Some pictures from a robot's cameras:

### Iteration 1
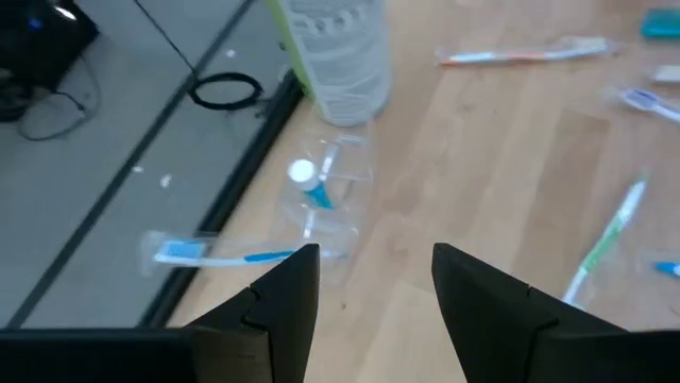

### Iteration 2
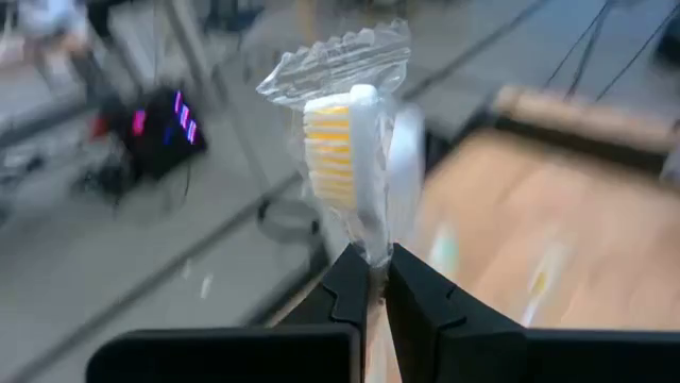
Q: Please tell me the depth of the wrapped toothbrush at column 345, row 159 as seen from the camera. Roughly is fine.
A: It's about 3 inches away.
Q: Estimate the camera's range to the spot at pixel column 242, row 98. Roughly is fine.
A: It's roughly 121 inches from the lens.
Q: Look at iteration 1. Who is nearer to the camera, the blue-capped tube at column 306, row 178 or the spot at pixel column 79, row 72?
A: The blue-capped tube at column 306, row 178 is nearer the lens.
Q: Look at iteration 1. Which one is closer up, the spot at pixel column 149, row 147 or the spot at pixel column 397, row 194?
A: Pretty sure it's the spot at pixel column 397, row 194.
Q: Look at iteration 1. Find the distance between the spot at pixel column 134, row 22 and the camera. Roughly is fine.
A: Maybe 77 inches.
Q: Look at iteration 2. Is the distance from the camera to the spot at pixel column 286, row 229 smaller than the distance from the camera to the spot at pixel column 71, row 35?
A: Yes.
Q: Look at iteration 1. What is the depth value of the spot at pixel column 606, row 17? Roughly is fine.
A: Estimated at 16 inches.
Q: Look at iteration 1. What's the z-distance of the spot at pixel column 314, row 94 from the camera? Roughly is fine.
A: About 15 inches from the camera.
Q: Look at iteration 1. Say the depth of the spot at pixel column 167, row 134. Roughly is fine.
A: The spot at pixel column 167, row 134 sits about 63 inches away.
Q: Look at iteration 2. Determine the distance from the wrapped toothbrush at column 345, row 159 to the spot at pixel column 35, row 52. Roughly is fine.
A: That's roughly 98 inches.
